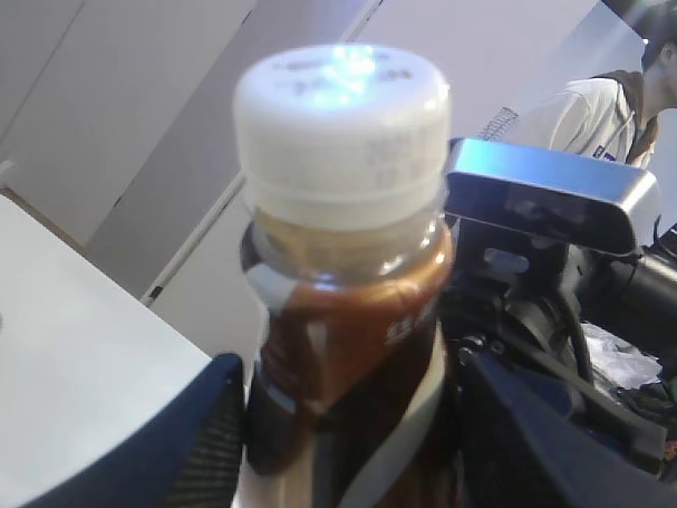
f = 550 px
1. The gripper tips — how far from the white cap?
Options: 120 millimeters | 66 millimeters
66 millimeters
